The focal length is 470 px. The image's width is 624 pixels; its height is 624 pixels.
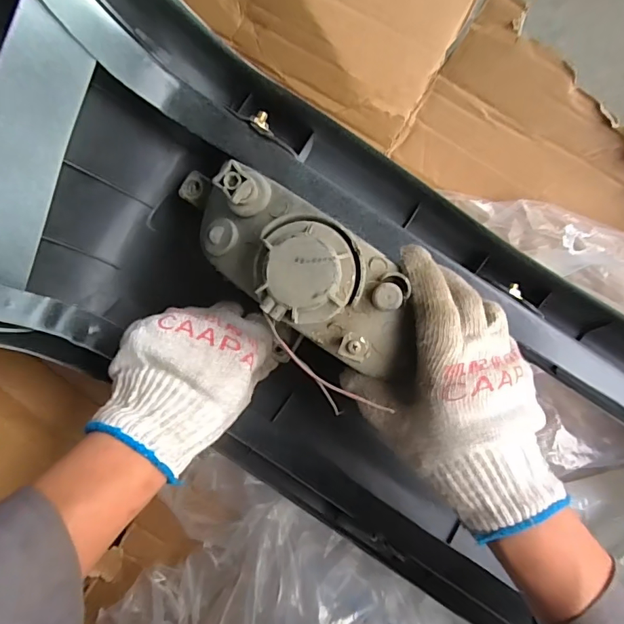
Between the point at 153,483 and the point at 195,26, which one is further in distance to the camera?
the point at 195,26

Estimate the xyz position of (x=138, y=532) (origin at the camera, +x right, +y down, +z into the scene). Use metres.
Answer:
(-0.154, 0.195, 0.416)

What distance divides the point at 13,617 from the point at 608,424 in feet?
1.459

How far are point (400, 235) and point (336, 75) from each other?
0.168 m

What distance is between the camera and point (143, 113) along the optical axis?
1.238ft

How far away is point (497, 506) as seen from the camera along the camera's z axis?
25.6cm

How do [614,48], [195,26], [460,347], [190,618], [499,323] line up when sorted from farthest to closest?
1. [614,48]
2. [190,618]
3. [195,26]
4. [499,323]
5. [460,347]

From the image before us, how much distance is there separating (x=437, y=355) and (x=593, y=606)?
14.9cm

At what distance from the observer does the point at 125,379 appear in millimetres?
298

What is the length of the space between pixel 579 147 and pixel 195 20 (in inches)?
12.27

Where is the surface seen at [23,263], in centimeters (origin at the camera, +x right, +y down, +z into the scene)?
(-18.2, -3.1, 29.7)

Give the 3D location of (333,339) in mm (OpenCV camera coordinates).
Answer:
(13, 17, 287)

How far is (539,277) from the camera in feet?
1.210

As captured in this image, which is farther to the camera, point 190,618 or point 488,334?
point 190,618

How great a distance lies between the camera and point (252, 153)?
1.131ft

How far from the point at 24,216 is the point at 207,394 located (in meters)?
0.158

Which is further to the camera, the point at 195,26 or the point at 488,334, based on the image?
the point at 195,26

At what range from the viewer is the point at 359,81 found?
403 mm

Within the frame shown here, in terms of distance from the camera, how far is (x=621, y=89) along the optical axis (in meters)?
0.476

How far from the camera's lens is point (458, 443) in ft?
0.849

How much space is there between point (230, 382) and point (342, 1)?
324mm

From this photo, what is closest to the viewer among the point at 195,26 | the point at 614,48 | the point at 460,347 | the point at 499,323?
the point at 460,347

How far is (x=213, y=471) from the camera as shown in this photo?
1.222 ft
